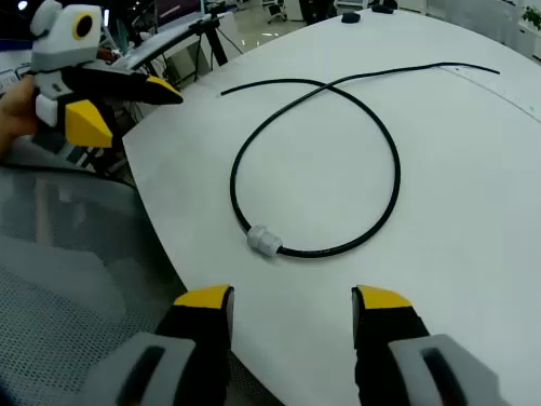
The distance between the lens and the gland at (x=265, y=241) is 20.0 cm.
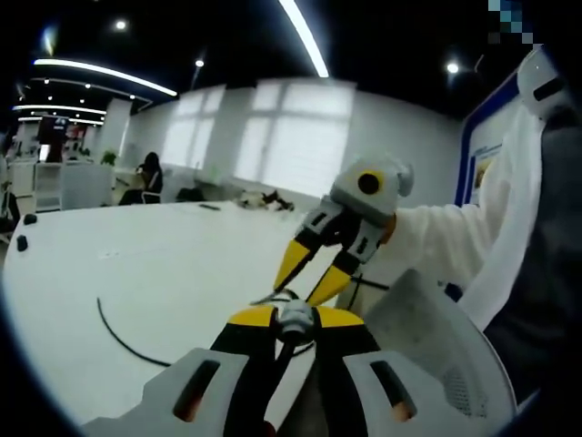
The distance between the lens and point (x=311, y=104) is 239.3 cm.
